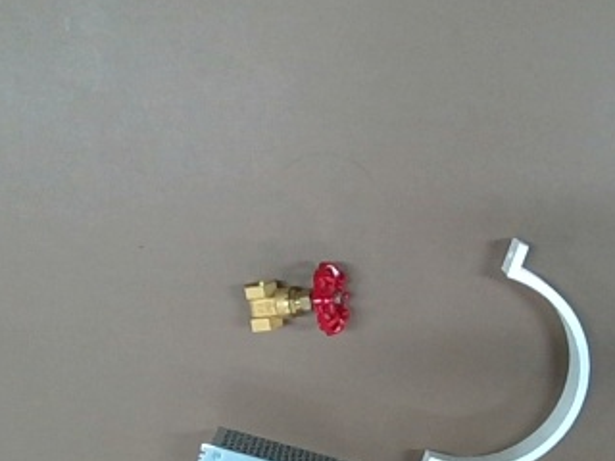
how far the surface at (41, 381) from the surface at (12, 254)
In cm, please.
approximately 10.1cm

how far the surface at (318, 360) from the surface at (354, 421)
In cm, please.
approximately 5.7cm

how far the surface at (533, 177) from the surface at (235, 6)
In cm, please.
approximately 24.3cm

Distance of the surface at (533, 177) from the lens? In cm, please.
approximately 54.2cm

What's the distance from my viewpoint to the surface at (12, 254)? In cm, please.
approximately 56.9cm

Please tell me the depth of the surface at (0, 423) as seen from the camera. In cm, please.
approximately 58.4cm

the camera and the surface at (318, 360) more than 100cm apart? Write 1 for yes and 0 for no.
0

